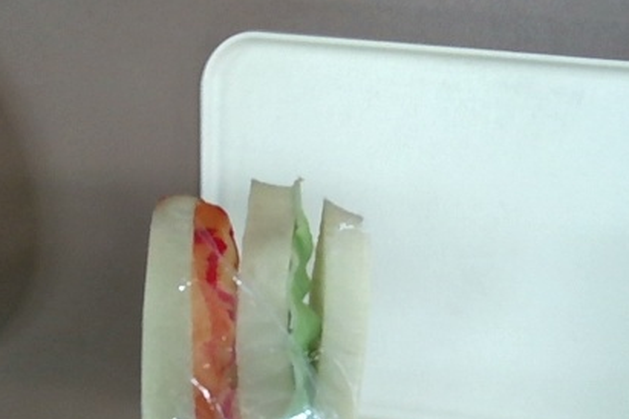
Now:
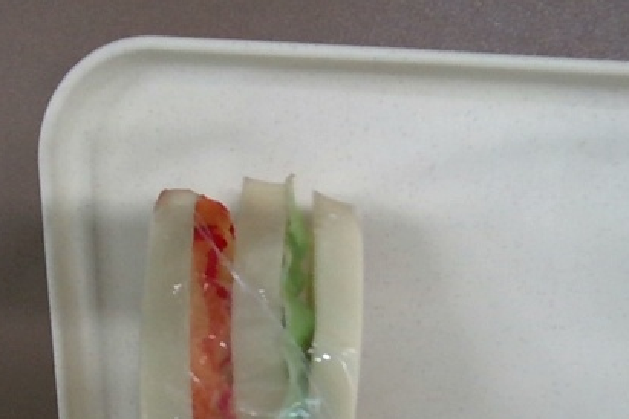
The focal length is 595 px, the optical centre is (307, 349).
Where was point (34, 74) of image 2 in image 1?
[193, 46]
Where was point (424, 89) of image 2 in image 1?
[374, 57]
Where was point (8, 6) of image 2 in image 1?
[183, 14]
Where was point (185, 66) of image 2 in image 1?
[266, 45]
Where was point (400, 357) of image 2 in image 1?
[363, 187]
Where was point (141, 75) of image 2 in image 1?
[245, 49]
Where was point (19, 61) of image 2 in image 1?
[186, 40]
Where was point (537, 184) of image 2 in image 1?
[425, 102]
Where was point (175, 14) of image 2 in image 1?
[261, 20]
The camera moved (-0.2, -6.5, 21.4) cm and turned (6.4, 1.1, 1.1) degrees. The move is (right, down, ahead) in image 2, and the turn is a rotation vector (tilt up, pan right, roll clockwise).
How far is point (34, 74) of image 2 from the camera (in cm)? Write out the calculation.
In image 1: (193, 46)
Lens distortion: small
Without the rotation = (193, 46) rotated by (-6.4, -1.1, -1.1) degrees = (182, 127)
Disparity in x = 182 - 34 = 148 px
Pixels from centre = 182 - 307 = -125 px
Depth = (focal length × move right - pixels from centre × move ahead) / disparity = (595 × (-0.2) - (-125) × 21.4) / 148 = (-119 - (-2675)) / 148 = 2556 / 148 = 17.3 cm
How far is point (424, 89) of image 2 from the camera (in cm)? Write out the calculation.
In image 1: (374, 57)
Lens distortion: small
Without the rotation = (374, 57) rotated by (-6.4, -1.1, -1.1) degrees = (355, 135)
Disparity in x = 355 - 424 = -69 px
Pixels from centre = 355 - 307 = 48 px
Depth = (focal length × move right - pixels from centre × move ahead) / disparity = (595 × (-0.2) - 48 × 21.4) / (-69) = (-119 - 1027.2) / (-69) = -1146.2 / (-69) = 16.6 cm
